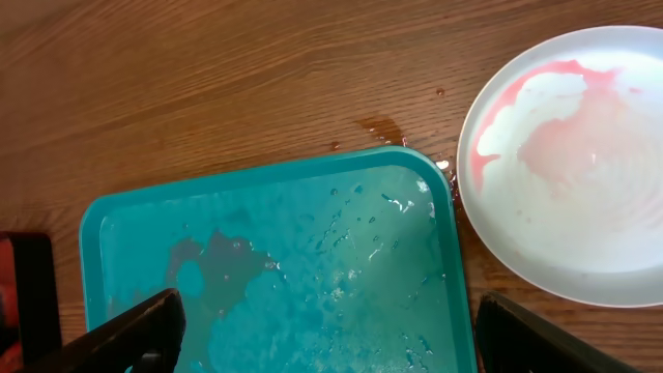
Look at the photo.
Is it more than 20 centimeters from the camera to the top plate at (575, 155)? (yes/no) yes
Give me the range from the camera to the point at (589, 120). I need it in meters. Looks like 0.243 meters.
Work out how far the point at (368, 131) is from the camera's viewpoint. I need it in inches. Estimated at 11.9 inches.
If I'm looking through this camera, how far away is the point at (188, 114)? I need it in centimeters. The depth is 36.6 centimeters.
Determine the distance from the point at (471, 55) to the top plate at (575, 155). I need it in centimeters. 11.1 centimeters
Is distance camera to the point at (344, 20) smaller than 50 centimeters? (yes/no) yes
